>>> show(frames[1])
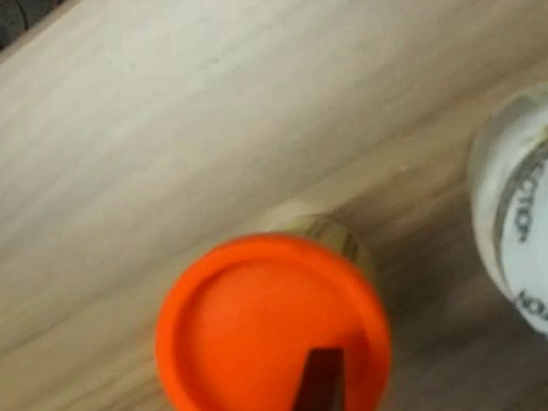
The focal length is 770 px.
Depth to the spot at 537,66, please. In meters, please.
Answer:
0.192 metres
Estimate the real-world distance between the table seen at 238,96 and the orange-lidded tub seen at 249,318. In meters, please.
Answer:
0.069 metres
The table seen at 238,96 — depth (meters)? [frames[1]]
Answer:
0.211 metres
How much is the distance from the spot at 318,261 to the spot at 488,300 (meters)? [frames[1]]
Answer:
0.072 metres
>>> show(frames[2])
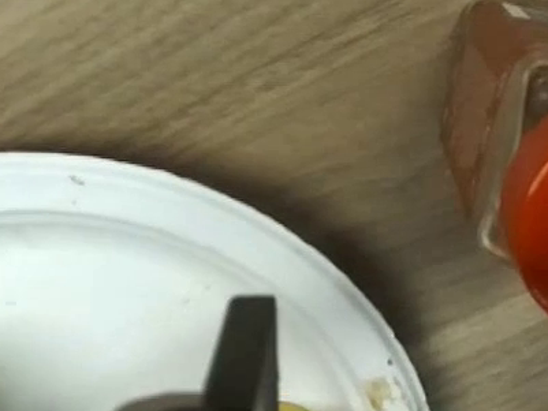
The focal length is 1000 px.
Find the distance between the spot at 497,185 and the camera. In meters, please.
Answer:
0.187 metres
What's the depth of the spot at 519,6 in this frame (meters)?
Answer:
0.258 metres
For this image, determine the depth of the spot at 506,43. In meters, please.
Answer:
0.208 metres
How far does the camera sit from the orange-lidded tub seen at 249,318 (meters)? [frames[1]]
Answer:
0.167 metres
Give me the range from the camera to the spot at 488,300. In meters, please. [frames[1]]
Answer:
0.206 metres
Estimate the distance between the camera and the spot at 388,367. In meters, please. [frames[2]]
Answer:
0.275 metres
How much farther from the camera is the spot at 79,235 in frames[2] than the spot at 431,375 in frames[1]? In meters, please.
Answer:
0.067 metres
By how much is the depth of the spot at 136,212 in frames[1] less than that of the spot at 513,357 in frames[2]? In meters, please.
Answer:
0.072 metres
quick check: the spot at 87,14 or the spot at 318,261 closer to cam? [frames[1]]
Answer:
The spot at 318,261
